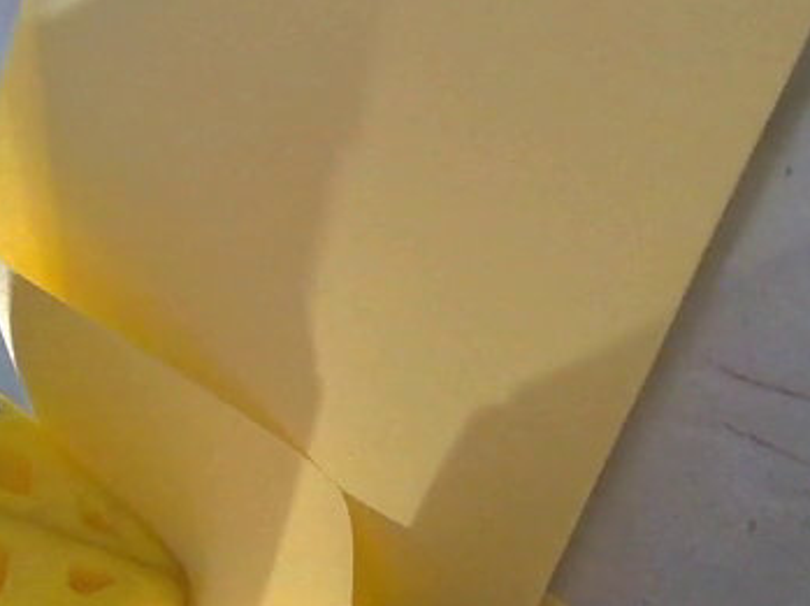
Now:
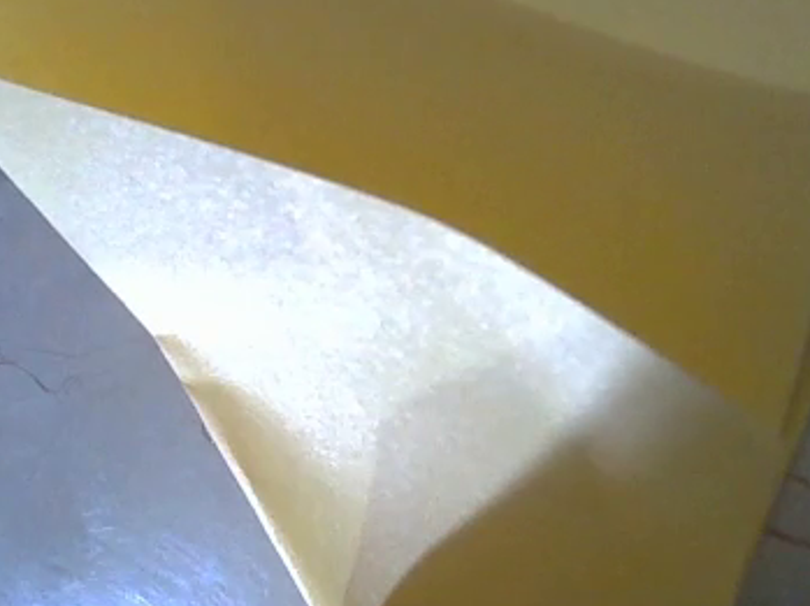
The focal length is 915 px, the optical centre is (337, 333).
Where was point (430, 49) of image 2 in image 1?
[266, 321]
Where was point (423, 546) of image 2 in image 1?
out of view
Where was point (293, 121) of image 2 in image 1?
[171, 338]
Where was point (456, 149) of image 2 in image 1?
[274, 390]
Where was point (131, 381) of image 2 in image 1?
hidden
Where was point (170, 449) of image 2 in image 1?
hidden
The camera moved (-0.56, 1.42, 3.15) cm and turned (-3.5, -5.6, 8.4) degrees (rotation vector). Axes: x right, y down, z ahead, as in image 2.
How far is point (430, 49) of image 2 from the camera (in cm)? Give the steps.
Same point in image 1: (266, 321)
Lens distortion: small
Without the rotation = (266, 321) rotated by (3.5, 5.6, -8.4) degrees = (350, 269)
Disparity in y = 269 - 49 = 220 px
Pixels from centre = 269 - 333 = -64 px
Depth = (focal length · move down - pixels from centre · move ahead) / disparity = (915 · 1.42 - (-64) · 3.15) / 220 = (1299.3 - (-201.6)) / 220 = 1500.9 / 220 = 6.8 cm
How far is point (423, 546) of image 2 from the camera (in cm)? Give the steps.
Same point in image 1: out of view, so can't triangulate
Estimated depth ≈ 8.2 cm
